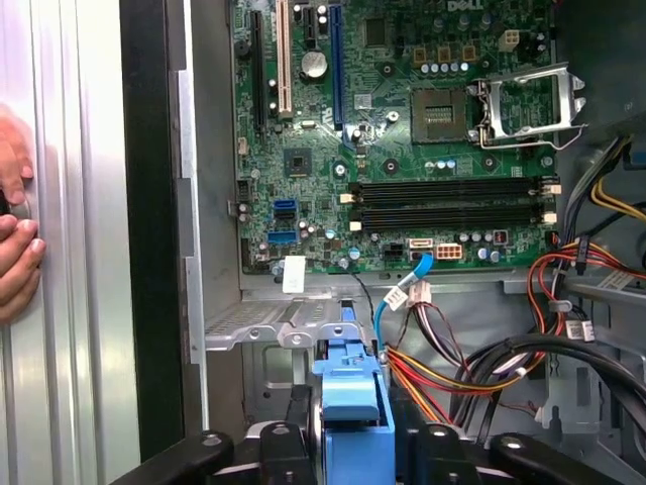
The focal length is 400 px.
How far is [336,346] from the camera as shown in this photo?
0.168m

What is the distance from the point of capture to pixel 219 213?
271 mm

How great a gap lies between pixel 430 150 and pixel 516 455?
9.68 inches

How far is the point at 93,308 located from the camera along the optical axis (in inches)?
13.38

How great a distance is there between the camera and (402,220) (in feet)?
0.989

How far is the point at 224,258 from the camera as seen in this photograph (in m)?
0.278

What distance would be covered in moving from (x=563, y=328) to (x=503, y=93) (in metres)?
0.178

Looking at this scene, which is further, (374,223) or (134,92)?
(374,223)

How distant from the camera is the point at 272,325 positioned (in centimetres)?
18.2

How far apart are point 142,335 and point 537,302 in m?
0.278

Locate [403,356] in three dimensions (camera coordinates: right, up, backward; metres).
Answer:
(0.054, -0.073, -0.270)

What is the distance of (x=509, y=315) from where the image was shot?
0.317 metres

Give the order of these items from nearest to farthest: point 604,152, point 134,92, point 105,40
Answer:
point 134,92, point 604,152, point 105,40

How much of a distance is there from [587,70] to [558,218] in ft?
0.343

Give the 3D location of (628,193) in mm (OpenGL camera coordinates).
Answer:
(238, 42, -308)

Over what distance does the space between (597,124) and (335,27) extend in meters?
0.197

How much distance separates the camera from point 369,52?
30.6cm

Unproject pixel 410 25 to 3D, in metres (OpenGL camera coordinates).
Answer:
(0.067, 0.170, -0.304)

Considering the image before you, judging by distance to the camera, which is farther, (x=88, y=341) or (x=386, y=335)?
(x=88, y=341)

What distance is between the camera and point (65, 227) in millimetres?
339

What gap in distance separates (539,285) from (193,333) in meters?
0.262

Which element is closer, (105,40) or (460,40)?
(460,40)

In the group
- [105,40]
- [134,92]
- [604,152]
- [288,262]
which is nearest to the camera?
[134,92]
